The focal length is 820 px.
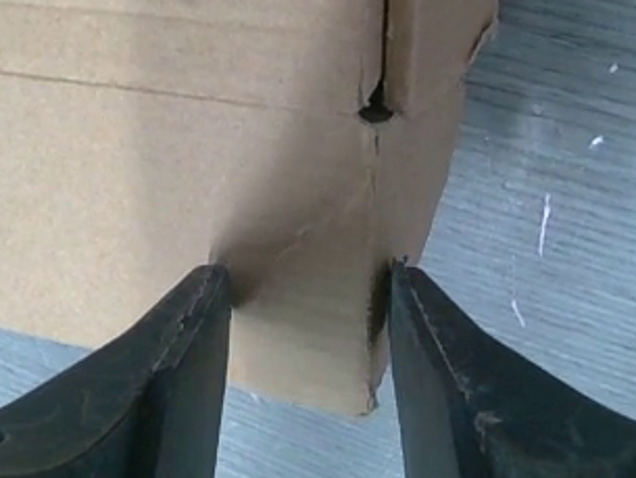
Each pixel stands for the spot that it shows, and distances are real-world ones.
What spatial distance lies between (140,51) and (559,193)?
0.107 m

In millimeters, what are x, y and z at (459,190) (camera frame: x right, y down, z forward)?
(35, -12, 205)

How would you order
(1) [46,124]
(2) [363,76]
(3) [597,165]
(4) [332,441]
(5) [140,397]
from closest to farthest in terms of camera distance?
(5) [140,397], (2) [363,76], (1) [46,124], (3) [597,165], (4) [332,441]

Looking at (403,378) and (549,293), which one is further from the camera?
(549,293)

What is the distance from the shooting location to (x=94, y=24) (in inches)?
5.39

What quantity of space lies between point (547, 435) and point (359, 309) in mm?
68

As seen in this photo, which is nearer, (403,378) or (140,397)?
(140,397)

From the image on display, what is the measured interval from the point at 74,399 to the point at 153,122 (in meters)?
0.064

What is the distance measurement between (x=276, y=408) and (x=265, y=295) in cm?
12.7

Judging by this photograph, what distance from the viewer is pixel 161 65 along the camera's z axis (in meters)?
0.135

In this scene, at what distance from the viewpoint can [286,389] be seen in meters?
0.154

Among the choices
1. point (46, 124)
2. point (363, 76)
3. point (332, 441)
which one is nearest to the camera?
point (363, 76)

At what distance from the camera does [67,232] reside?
0.158 m

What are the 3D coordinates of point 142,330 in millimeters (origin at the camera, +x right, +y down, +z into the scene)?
(-23, 12, 110)

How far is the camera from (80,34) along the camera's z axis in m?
0.139

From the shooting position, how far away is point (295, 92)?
5.04 inches

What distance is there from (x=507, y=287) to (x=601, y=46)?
0.066m

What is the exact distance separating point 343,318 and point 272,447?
0.474 feet

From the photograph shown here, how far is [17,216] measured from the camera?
0.161 meters

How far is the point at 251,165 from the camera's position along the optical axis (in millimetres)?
136

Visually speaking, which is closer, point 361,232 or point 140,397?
point 140,397

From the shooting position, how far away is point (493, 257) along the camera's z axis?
210 millimetres

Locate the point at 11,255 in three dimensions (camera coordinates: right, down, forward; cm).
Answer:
(-6.2, 0.3, 16.7)
